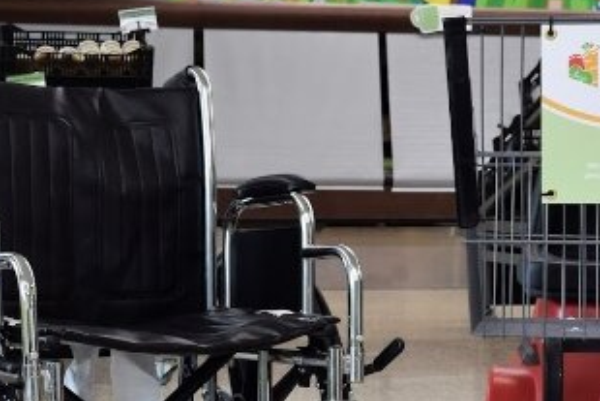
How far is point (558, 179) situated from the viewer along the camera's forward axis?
2738 mm

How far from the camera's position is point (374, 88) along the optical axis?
443 inches

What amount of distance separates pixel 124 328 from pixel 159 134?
51 centimetres

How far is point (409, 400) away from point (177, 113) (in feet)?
9.00

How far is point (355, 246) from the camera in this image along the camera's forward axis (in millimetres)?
10632

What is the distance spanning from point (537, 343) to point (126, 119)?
111 cm

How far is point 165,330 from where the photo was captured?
8.02ft

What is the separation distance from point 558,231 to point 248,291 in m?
0.64

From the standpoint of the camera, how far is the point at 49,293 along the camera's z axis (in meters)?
2.72

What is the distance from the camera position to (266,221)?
947 cm

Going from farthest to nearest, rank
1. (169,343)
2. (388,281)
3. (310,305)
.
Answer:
(388,281) > (310,305) > (169,343)

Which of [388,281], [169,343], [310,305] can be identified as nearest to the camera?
[169,343]

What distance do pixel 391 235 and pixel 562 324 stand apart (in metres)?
7.80

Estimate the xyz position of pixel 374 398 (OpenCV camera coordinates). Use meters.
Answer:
(0.26, 0.69, 5.43)

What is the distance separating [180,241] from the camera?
2.80 metres

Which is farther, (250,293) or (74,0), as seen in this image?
(74,0)

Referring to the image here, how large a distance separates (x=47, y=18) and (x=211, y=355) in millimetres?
8880

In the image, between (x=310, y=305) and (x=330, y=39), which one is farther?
(x=330, y=39)

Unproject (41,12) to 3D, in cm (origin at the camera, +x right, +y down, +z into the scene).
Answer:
(-176, -128, 1091)

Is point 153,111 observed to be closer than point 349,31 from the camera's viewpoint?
Yes

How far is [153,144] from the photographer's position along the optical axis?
2810 mm

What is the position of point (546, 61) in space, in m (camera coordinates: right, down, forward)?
(0.44, -0.25, 2.75)

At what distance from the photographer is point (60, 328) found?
227 centimetres
